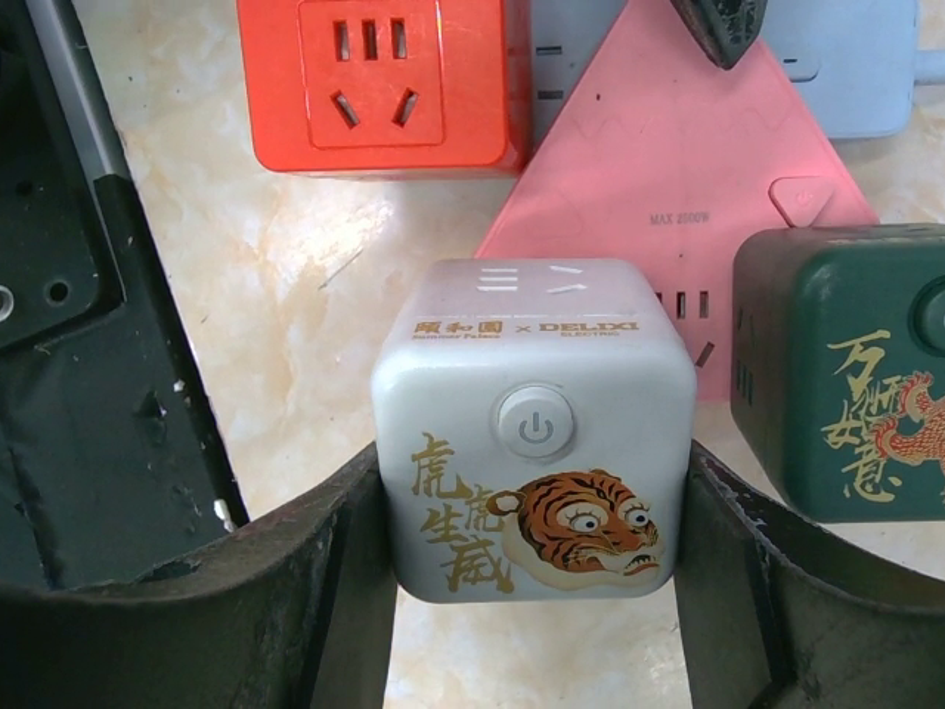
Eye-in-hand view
[request] Looking at this image, is the white plug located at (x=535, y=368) too wide for a gripper whose fingers open to 0.042 m? Reply YES or NO.
[reply] YES.
[request] I need the white plug at the dark green box located at (x=913, y=325). Do I move it left or right in the picture?
[reply] Right.
